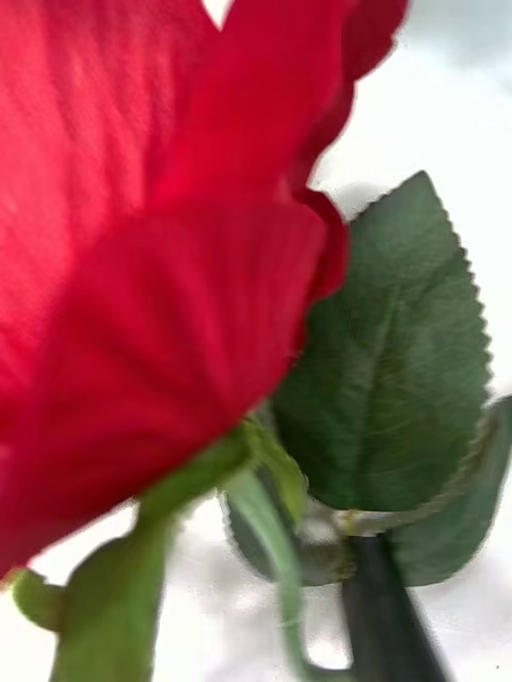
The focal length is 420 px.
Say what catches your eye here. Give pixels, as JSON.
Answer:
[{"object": "leaf", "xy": [390, 362]}]

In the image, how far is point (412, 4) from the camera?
0.289 feet
